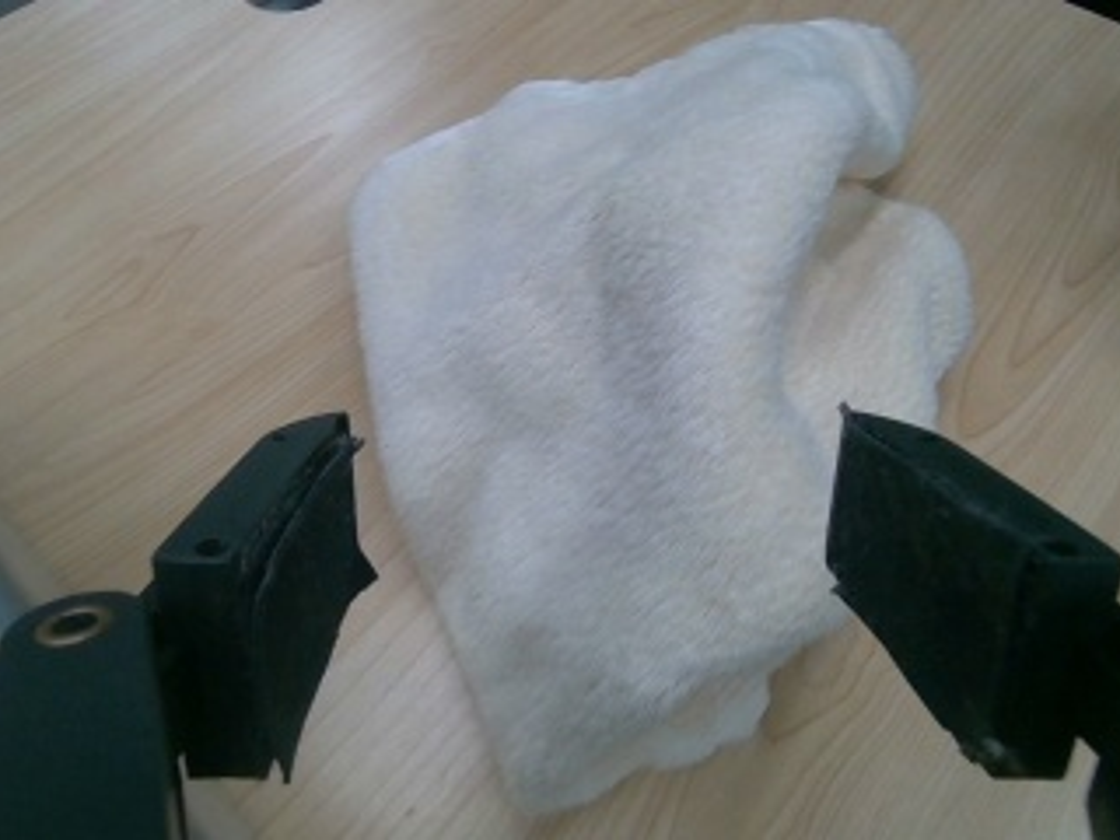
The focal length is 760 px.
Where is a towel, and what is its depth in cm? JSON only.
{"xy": [649, 400], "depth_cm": 18.5}
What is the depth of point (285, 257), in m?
0.297
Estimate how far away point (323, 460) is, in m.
0.090
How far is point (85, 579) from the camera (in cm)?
23.4
